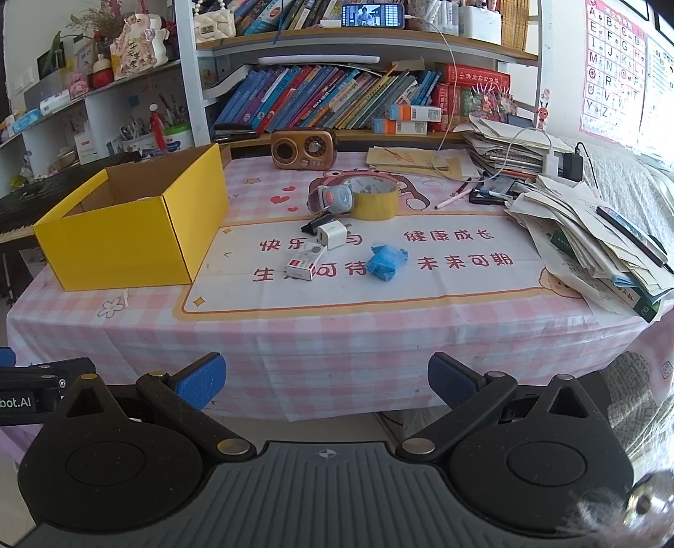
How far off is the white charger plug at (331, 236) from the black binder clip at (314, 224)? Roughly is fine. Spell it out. Five centimetres
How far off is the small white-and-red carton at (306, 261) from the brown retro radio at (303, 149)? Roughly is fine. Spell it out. Thirty-five centimetres
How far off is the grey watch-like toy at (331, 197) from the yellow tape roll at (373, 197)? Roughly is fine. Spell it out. Six centimetres
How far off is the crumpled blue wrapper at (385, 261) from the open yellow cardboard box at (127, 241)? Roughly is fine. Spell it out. Twenty-nine centimetres
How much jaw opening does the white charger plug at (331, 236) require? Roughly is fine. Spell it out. Four centimetres
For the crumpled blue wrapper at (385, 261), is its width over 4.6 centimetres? No
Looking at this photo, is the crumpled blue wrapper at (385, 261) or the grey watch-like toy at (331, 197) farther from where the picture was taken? The grey watch-like toy
